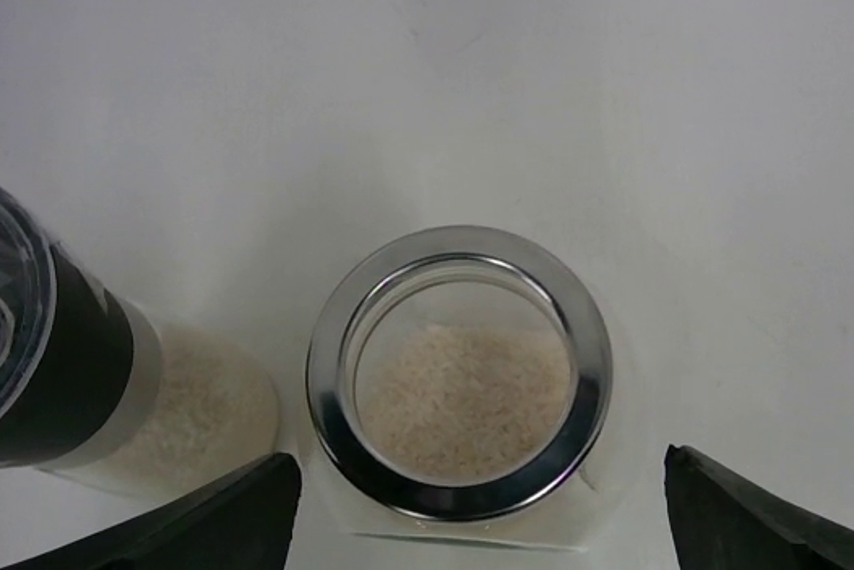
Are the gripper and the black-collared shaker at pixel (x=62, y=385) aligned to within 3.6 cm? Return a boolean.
false

